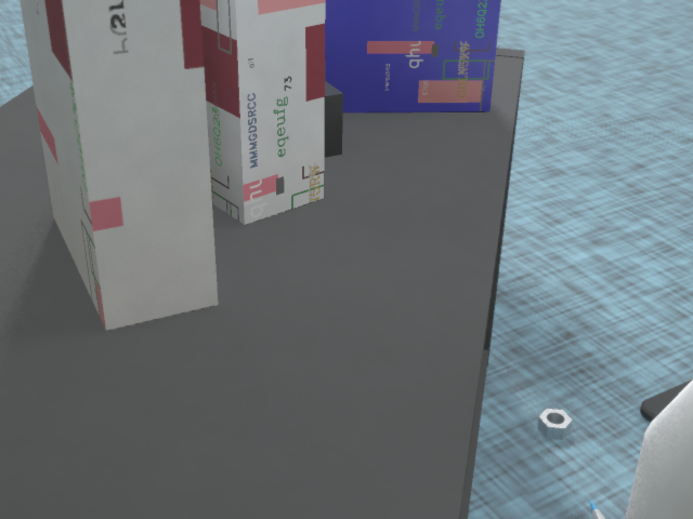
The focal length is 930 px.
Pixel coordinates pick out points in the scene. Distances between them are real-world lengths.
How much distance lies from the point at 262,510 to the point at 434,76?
0.953 feet

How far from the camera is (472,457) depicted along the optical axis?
1.889 feet

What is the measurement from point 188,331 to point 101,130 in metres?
0.07

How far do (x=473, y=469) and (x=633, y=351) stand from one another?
20.6 centimetres

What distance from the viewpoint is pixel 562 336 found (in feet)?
2.36

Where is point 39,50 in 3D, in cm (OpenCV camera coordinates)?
(-10.1, -6.9, 30.9)

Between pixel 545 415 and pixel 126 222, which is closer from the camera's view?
pixel 126 222

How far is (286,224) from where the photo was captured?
371 millimetres

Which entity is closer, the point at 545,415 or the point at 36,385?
the point at 36,385

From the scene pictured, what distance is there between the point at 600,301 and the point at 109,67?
0.58 metres

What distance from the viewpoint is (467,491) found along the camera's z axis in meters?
0.55

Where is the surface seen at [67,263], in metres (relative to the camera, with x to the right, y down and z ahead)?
(-0.101, 0.001, 0.341)

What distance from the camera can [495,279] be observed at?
646mm

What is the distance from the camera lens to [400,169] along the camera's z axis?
0.42 meters

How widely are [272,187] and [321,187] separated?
26mm

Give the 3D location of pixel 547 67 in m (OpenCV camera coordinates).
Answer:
(0.283, -0.271, 1.299)

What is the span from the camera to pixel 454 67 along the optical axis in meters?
0.47

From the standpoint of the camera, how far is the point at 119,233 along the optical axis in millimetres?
289

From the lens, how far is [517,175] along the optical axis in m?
0.98
